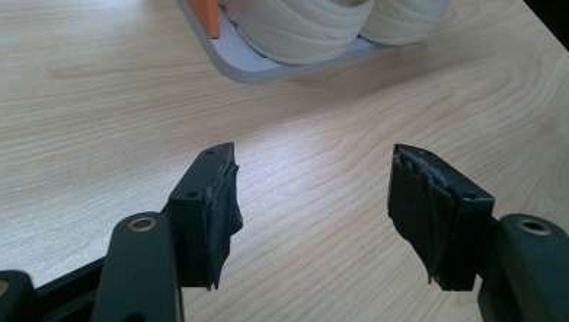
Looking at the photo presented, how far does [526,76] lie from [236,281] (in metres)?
0.429

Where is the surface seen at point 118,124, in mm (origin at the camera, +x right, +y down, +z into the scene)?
(-88, -19, 167)

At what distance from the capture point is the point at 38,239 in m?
0.132

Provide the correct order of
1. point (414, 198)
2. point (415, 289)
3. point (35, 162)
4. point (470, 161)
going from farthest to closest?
point (470, 161), point (415, 289), point (35, 162), point (414, 198)

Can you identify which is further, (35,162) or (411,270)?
(411,270)

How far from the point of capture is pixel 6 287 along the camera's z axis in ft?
0.171

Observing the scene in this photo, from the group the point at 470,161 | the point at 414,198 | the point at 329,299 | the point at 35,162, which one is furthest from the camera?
the point at 470,161

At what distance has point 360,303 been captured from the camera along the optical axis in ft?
0.575

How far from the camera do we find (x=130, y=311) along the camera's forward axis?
0.048 meters

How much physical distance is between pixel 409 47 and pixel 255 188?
231 millimetres

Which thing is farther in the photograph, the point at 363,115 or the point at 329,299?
the point at 363,115

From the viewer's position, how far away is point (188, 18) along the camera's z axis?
0.706ft

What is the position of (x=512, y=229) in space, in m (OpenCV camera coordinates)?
(0.047, 0.014, 0.065)

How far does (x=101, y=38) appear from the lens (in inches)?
7.29

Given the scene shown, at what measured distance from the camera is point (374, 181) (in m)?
0.219

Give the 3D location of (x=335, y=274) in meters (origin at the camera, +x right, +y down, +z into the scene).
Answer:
(0.029, 0.064, 0.177)

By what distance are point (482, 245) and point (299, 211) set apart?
0.393ft

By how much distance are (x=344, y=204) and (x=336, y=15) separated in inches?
4.50

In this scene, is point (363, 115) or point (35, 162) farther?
point (363, 115)

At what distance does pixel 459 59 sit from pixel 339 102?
19.0 cm

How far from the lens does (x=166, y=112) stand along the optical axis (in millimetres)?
181

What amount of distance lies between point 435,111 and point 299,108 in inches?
5.51

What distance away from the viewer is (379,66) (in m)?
0.279
